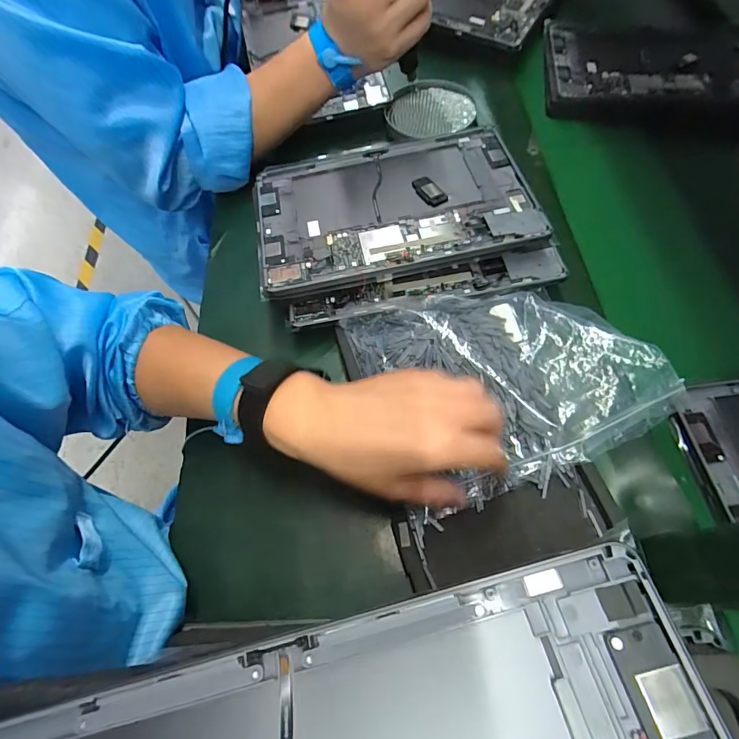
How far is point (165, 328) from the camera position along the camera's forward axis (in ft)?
1.030

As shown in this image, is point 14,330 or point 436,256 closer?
point 14,330

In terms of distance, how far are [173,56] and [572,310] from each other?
1.520 feet

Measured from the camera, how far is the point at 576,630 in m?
0.139

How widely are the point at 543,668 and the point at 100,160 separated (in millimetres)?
551

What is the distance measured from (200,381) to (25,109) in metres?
0.391

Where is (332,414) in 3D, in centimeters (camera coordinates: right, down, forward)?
(-2.3, 2.7, 25.4)

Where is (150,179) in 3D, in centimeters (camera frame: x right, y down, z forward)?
(-23.2, -20.1, 44.1)

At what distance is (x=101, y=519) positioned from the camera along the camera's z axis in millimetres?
257

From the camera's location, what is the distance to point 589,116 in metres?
0.526

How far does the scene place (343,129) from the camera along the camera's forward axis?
0.520 meters

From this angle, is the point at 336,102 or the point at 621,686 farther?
the point at 336,102

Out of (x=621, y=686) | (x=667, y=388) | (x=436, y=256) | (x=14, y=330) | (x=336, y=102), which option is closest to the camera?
(x=621, y=686)

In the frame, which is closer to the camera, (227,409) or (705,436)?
(227,409)

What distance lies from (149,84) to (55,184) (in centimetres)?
247.7

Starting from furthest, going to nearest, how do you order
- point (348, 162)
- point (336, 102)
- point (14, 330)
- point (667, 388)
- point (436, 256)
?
point (336, 102) > point (348, 162) > point (436, 256) > point (667, 388) > point (14, 330)

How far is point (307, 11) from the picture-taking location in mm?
570

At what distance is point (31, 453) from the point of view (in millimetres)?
210

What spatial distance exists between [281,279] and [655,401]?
31.3 centimetres

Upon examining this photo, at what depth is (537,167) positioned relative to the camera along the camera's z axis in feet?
1.585

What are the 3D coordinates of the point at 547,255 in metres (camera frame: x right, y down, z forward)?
(0.165, -0.105, 0.384)

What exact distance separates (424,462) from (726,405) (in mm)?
286

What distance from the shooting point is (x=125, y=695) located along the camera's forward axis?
0.142 m
